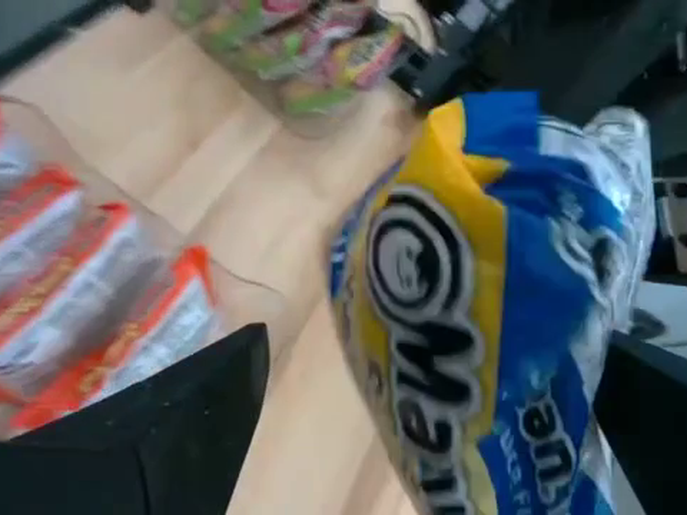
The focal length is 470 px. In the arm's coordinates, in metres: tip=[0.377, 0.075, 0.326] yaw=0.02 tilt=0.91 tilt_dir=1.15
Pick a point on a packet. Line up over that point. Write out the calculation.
Packet: at (487, 286)
Going straight down, the gripper lands at: (429, 339)
Gap right in the picture ≈ -0.013 m (as if seen from straight overhead; perspective puts the point's pixel right of the landing spot)
Gap up in the picture ≈ -0.002 m
Picture right, in the arm's axes = (cos(yaw), sin(yaw)) = (cos(0.02), sin(0.02)) = (1.000, 0.020)
Picture up, in the arm's axes = (-sin(yaw), cos(yaw)) = (-0.020, 1.000)
Move = gap right × picture right + gap up × picture up = -0.013 × (1.000, 0.020) + (-0.002) × (-0.020, 1.000) = (-0.013, -0.002) m
Goal = tip + move = (0.377, 0.075) + (-0.013, -0.002) = (0.364, 0.073) m
Distance to move = √((-0.013)² + (-0.002)²) = 0.013 m
Lined up before moving (within 0.02 m)? 0.013 < 0.02, so yes
